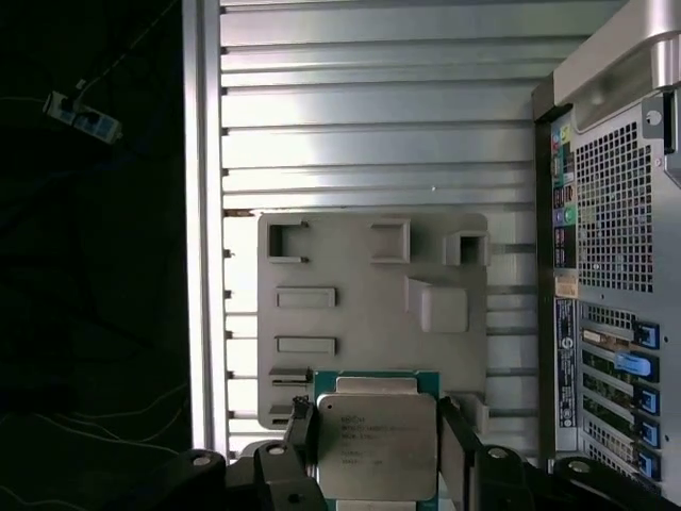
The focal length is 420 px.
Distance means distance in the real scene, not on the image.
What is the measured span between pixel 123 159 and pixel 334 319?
42.62 inches

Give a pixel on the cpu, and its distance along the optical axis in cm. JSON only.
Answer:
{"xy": [377, 447], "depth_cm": 14.8}

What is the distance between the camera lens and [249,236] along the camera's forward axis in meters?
0.409

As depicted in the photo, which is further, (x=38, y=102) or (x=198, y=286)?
(x=38, y=102)

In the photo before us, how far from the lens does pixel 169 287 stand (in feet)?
4.021

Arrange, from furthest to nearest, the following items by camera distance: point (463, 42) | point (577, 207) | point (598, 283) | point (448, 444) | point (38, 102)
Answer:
point (38, 102), point (463, 42), point (577, 207), point (598, 283), point (448, 444)

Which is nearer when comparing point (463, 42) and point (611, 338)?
point (611, 338)

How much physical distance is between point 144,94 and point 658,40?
4.173 feet

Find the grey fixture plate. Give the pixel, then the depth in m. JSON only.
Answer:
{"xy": [362, 278], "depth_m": 0.396}

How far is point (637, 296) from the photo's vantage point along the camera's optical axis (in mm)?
270

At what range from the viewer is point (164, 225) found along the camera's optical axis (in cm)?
121.8

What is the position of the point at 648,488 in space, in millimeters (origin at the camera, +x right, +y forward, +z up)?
(197, 265, -142)

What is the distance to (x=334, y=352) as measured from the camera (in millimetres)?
389

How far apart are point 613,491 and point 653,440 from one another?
8.46 inches

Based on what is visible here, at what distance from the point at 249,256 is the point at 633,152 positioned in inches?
12.49

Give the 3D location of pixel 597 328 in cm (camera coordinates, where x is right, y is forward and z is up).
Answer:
(21.0, 33.9, -5.3)

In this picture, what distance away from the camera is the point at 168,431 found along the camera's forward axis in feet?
4.093

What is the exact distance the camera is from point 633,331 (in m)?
0.274

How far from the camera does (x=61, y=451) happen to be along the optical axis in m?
1.266
